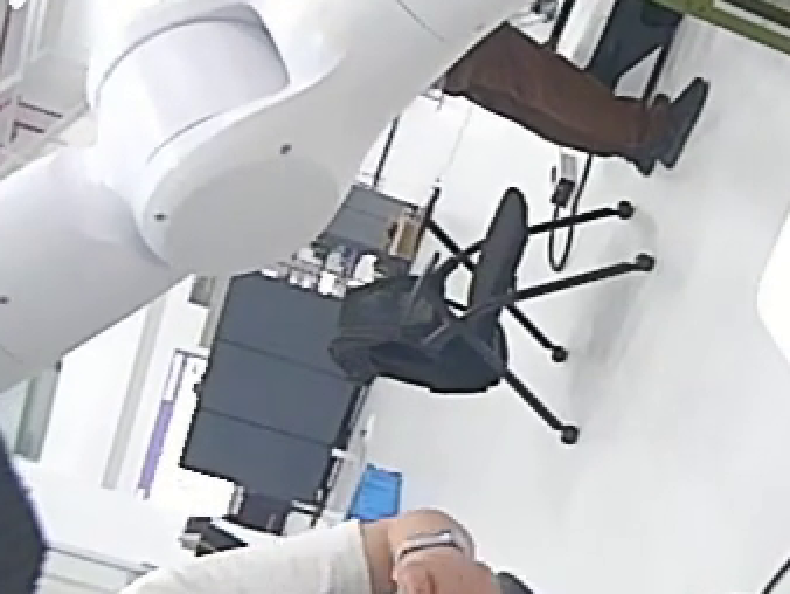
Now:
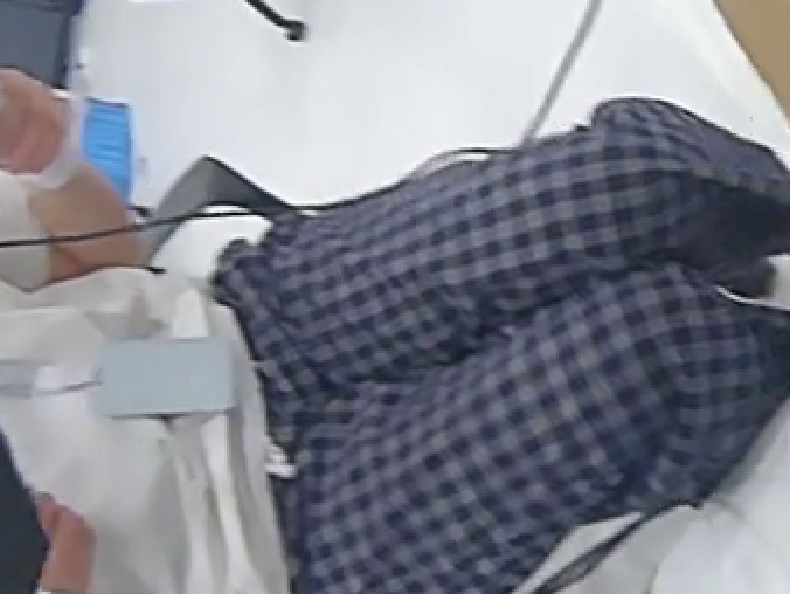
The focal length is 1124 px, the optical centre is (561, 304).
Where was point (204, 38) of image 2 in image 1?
[482, 429]
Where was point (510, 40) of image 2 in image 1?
[768, 471]
